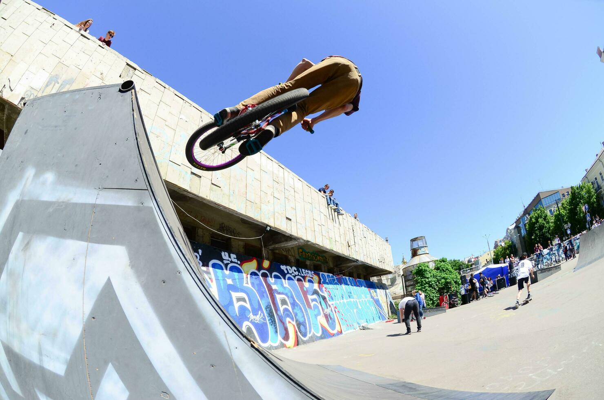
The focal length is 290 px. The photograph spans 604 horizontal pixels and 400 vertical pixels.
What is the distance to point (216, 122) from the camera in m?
3.33

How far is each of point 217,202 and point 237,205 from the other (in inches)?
37.1

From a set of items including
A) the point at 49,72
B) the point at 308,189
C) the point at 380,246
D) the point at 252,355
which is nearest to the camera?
the point at 252,355

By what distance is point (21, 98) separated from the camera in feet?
21.5

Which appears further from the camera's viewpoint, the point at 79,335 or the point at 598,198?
the point at 598,198

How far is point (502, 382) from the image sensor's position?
275cm

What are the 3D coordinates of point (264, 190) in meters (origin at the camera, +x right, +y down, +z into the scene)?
(-1.58, -0.42, 12.20)

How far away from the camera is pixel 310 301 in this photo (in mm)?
14430

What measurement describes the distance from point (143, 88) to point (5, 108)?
10.3 ft

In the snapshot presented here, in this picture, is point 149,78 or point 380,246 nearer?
point 149,78

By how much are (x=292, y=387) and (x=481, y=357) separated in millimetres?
3453

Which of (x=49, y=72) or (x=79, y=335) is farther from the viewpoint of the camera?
(x=49, y=72)

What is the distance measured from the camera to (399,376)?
3.87 meters

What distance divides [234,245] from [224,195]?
2793 millimetres

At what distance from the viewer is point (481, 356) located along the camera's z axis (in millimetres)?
3941

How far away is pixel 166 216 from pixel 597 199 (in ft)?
200

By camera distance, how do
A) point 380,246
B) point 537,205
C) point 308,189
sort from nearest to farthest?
point 308,189
point 380,246
point 537,205

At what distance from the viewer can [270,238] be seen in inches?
531

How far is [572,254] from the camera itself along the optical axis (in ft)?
70.7

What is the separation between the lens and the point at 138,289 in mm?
1850

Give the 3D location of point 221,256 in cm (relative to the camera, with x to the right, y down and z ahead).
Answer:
(-295, 205, 1066)

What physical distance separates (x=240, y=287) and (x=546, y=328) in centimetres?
871

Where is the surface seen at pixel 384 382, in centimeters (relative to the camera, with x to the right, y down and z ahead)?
(98, 215, 344)
